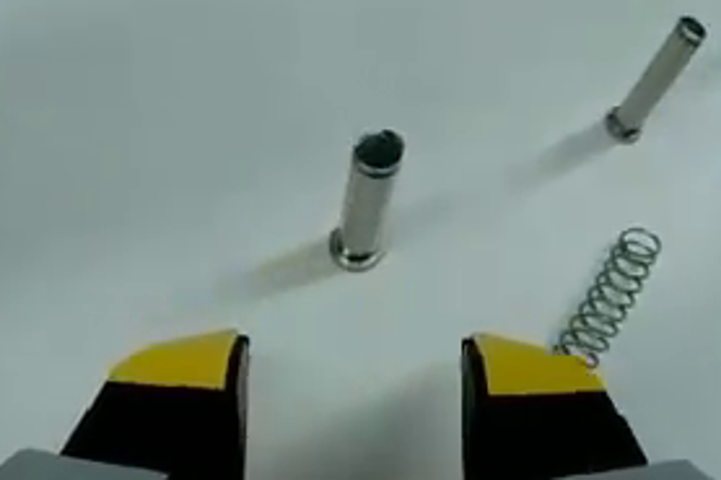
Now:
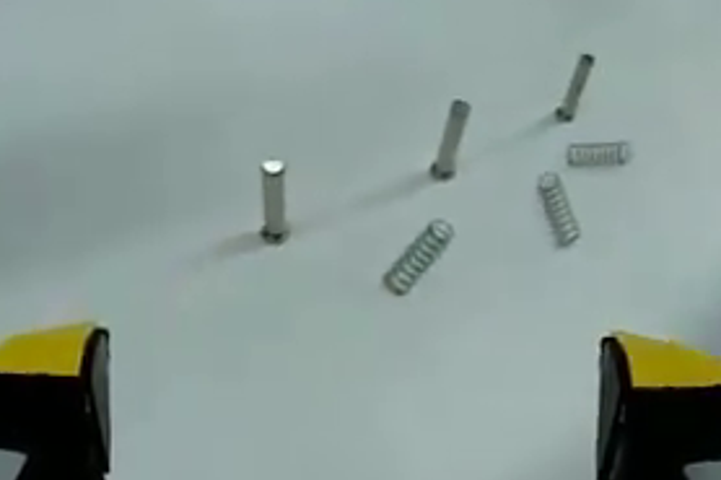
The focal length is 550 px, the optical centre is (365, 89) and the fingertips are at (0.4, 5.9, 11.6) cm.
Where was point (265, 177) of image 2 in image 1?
[361, 166]
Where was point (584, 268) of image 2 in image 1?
out of view
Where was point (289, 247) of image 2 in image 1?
[384, 268]
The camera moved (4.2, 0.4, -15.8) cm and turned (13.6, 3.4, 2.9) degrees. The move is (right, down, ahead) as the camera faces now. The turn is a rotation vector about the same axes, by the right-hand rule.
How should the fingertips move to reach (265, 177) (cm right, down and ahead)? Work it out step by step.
Match in image 1: (361, 166)
Lens distortion: small
Without the rotation = (361, 166) rotated by (-13.6, -3.4, -2.9) degrees = (334, 308)
Parallax in y = 308 - 177 = 131 px
Pixels from centre = 308 - 89 = 219 px
Depth = (focal length · move down - pixels from centre · move ahead) / parallax = (550 · 0.4 - 219 · (-15.8)) / 131 = (220 - (-3460.2)) / 131 = 3680.2 / 131 = 28.1 cm
Right of the camera = (x - centre x) · depth / focal length = (265 - 365) · 28.1 / 550 = -5.1 cm
Down from the camera = (y - centre y) · depth / focal length = (177 - 89) · 28.1 / 550 = 4.5 cm
From the fingertips = (right, down, depth) - fingertips = (-5.1, 4.5, 28.1) - (0.4, 5.9, 11.6) = (-5.5, -1.4, 16.5) cm
Between the fingers? no
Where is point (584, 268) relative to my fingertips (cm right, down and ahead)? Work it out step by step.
Match in image 1: out of view, so can't triangulate
Depth by eye ≈ 30.6 cm
Right of the camera ≈ 13.5 cm
Down from the camera ≈ 11.0 cm
From the fingertips = (right, down, depth) - fingertips = (13.5, 11.0, 30.6) - (0.4, 5.9, 11.6) = (13.1, 5.1, 19.0) cm
Between the fingers? no
